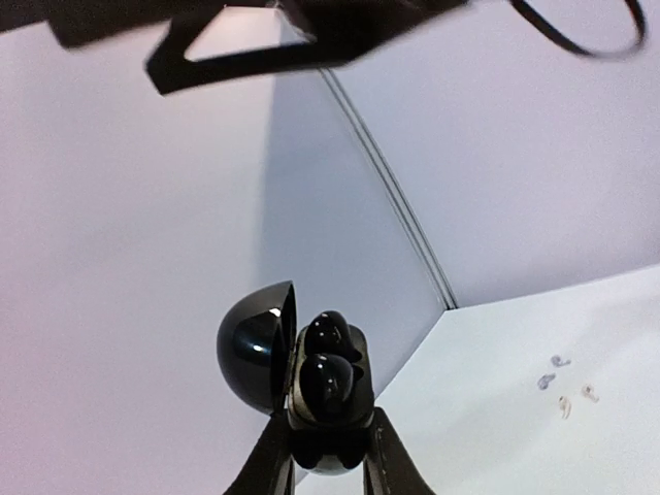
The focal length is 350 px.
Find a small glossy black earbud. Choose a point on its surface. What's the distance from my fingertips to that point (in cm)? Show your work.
Where the fingertips would meet: pixel (328, 424), depth ≈ 9.3 cm
Small glossy black earbud: pixel (326, 373), depth ≈ 7.7 cm
Forward = object depth − fingertip depth = 7.7 − 9.3 = -1.6 cm
Right of the fingertips ≈ -0.1 cm
Down from the fingertips ≈ -2.3 cm
Distance = √(forward² + right² + down²) = √((-1.6)² + (-0.1)² + (-2.3)²) = 2.8 cm
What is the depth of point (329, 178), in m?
0.750
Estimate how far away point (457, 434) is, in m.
0.448
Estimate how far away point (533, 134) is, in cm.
59.8
